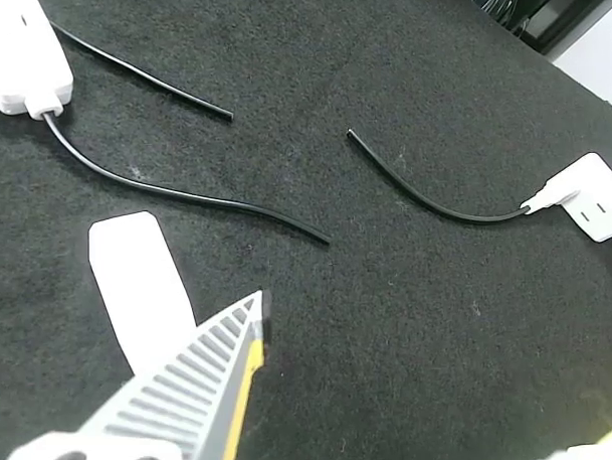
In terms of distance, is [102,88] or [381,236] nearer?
[102,88]

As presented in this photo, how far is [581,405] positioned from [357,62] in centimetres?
21.7

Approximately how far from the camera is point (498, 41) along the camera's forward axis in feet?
1.146

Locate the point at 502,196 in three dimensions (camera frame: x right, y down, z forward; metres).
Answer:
(0.116, -0.020, 0.272)

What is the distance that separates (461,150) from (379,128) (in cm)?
5.7

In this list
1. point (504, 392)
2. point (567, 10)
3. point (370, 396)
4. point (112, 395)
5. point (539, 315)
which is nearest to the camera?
point (112, 395)

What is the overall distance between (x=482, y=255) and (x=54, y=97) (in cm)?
21.4

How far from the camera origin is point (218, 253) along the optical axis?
18.4cm

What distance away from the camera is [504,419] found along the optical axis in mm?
206

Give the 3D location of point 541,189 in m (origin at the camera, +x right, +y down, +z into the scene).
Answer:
(0.147, -0.025, 0.290)

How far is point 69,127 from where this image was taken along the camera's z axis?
7.15 inches

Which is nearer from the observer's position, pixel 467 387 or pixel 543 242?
pixel 467 387

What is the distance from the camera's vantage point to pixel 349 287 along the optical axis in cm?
20.2

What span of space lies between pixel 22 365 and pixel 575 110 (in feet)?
1.255

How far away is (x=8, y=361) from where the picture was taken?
14.0 cm

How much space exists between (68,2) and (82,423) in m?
0.183

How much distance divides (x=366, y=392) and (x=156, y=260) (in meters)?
0.098

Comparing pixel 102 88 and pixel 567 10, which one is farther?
pixel 567 10

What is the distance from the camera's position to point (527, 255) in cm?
25.9

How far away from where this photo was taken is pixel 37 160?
0.559 feet

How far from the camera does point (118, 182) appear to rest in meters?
0.179

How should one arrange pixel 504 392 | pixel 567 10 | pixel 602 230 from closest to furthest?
pixel 504 392
pixel 602 230
pixel 567 10

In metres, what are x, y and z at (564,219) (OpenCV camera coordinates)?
(0.159, -0.006, 0.286)
